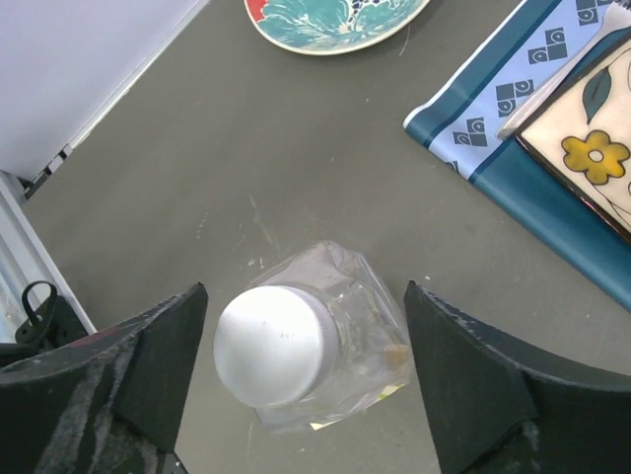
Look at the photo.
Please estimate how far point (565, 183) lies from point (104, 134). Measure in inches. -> 19
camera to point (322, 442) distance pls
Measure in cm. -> 33
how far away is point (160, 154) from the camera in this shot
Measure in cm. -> 44
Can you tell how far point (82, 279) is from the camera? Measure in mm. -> 433
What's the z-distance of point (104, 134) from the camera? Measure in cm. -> 47
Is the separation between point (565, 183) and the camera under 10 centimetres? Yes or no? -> No.
